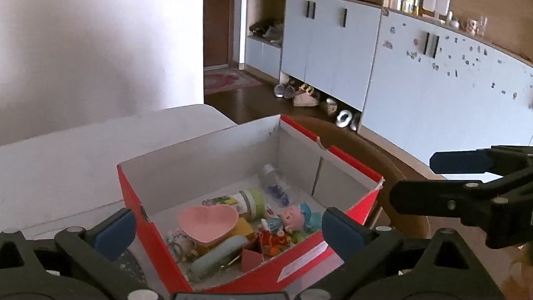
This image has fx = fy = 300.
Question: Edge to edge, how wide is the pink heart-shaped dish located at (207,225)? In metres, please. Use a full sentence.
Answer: A gripper closing on the pink heart-shaped dish located at (207,225) needs an opening of about 0.070 m.

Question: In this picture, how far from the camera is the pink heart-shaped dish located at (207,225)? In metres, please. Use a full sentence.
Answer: The depth of the pink heart-shaped dish located at (207,225) is 0.349 m.

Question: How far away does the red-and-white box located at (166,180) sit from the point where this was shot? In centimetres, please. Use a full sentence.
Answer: Looking through the camera, the red-and-white box located at (166,180) is about 41.1 cm away.

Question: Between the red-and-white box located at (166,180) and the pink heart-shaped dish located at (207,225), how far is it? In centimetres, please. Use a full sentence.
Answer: The segment joining the pink heart-shaped dish located at (207,225) and the red-and-white box located at (166,180) has a length of 10.0 cm.

